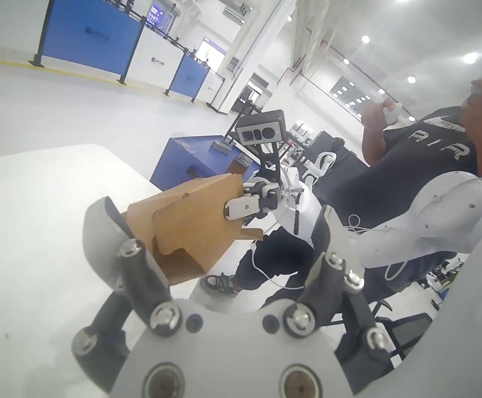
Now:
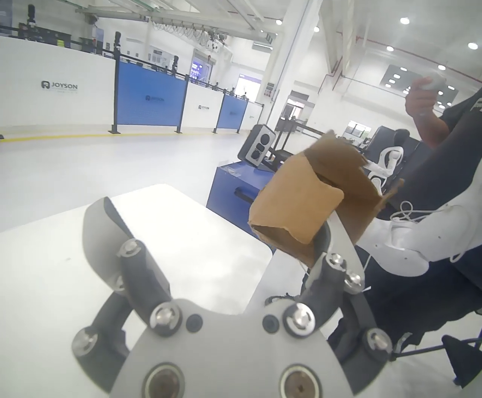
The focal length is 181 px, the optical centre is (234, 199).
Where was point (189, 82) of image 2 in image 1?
[145, 26]
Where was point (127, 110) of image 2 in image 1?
[58, 40]
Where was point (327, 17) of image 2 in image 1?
[302, 10]
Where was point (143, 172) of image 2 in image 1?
[69, 123]
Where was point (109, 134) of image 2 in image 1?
[29, 65]
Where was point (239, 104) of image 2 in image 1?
[199, 70]
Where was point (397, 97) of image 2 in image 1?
[340, 108]
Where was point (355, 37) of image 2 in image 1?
[321, 39]
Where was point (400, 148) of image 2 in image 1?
[334, 154]
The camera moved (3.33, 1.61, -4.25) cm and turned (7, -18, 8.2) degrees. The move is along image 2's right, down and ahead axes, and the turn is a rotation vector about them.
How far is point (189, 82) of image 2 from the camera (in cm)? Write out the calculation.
Match in image 1: (145, 26)
Lens distortion: too large to triangulate
Depth ≈ 372.8 cm
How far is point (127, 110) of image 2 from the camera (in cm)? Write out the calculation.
Match in image 1: (58, 40)
Lens distortion: too large to triangulate
Depth ≈ 304.8 cm
